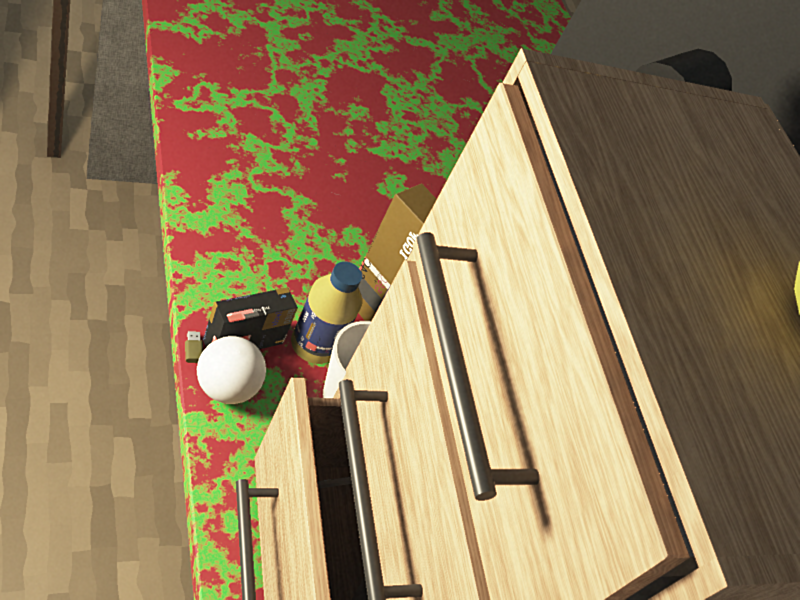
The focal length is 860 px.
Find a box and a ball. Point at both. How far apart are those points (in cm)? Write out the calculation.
Box: pixel (253, 318), depth ≈ 85.9 cm
Ball: pixel (231, 370), depth ≈ 81.9 cm
Difference across the image ≈ 5.1 cm
Depth difference = 85.9 − 81.9 = 4.0 cm
Straight-line distance = √(difference across the image² + depth difference²) = √(5.1² + 4.0²) = 6.5 cm
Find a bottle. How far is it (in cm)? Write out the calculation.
Position in the image: (327, 313)
Edges: (306, 300), (351, 323)
Apparent size = √((351 − 306)² + (323 − 300)²) = 51 px
Real size ≈ 5.1 cm
Depth = focal length × real size ÷ apparent size = 860 × 5.1 ÷ 51 = 86.0 cm
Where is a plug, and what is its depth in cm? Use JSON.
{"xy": [193, 347], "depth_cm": 88.2}
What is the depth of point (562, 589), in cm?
39.7
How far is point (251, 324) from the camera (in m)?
0.867
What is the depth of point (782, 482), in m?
0.360
